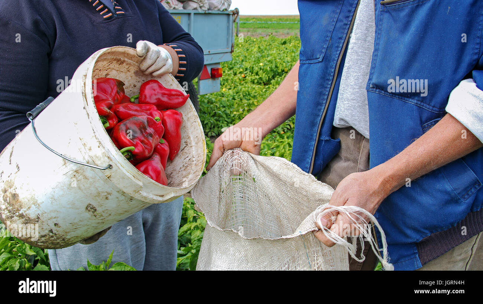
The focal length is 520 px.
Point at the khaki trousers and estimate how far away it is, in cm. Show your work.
Position in the image: (344, 168)
Edges: (343, 128), (362, 269)
Size in the image = sqrt((362 - 343)^2 + (269 - 128)^2) = 142 px
True size: about 34.9 cm
Distance from the camera = focal length * true size / size in the image = 520 * 34.9 / 142 = 127.8 cm
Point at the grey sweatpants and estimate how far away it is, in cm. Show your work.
Position in the image: (130, 241)
Edges: (51, 265), (178, 228)
Size in the image = sqrt((178 - 51)^2 + (265 - 228)^2) = 132 px
True size: about 35.9 cm
Distance from the camera = focal length * true size / size in the image = 520 * 35.9 / 132 = 141.4 cm
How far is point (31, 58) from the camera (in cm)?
114.3
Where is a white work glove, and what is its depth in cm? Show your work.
Position in the image: (154, 59)
Edges: (136, 43), (170, 72)
Size in the image = sqrt((170 - 136)^2 + (72 - 43)^2) = 45 px
True size: about 10.2 cm
Distance from the camera = focal length * true size / size in the image = 520 * 10.2 / 45 = 117.9 cm
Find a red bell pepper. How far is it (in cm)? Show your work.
Position in the image: (160, 96)
Edges: (130, 97), (187, 99)
Size in the image = sqrt((187 - 130)^2 + (99 - 97)^2) = 57 px
True size: about 13.2 cm
Distance from the camera = focal length * true size / size in the image = 520 * 13.2 / 57 = 120.4 cm
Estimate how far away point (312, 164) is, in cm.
132.5
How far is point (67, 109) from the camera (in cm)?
99.5
